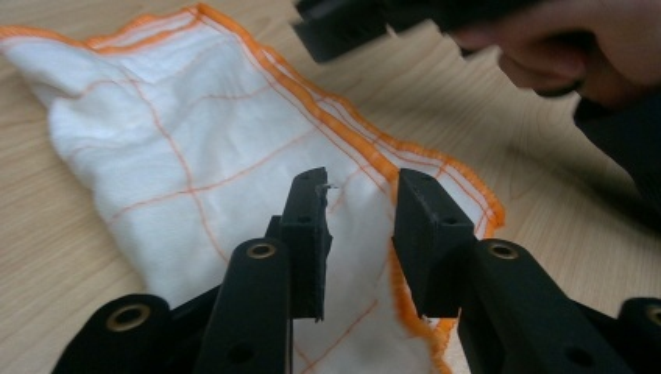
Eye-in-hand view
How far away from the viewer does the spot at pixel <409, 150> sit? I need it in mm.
It's roughly 205 mm from the lens.
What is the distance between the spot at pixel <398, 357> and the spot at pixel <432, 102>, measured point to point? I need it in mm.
They're about 179 mm apart.
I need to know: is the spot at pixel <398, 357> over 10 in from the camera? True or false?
False
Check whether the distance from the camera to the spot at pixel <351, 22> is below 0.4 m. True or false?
True
